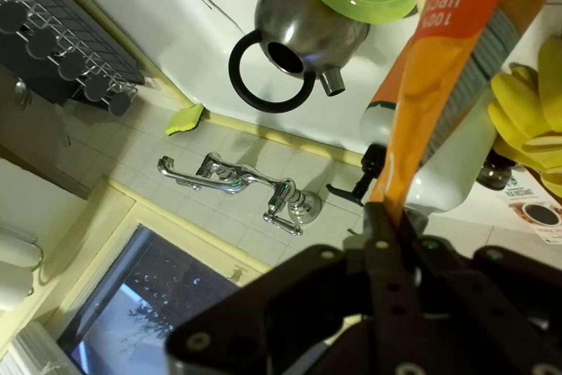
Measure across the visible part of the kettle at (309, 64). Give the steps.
Actual span ≈ 17.4 cm
Edge pixels: (249, 33), (342, 81)
Apparent span = √((342 − 249)² + (81 − 33)²) = 105 px
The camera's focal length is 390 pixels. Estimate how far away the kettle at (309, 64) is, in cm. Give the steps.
Distance = focal length × actual span / apparent span = 390 × 17.4 / 105 = 64.6 cm
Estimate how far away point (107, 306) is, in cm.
104.9
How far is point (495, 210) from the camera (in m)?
0.58
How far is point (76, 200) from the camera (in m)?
1.07
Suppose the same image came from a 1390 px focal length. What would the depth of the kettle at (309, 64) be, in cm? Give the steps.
Distance = focal length × actual span / apparent span = 1390 × 17.4 / 105 = 230.3 cm
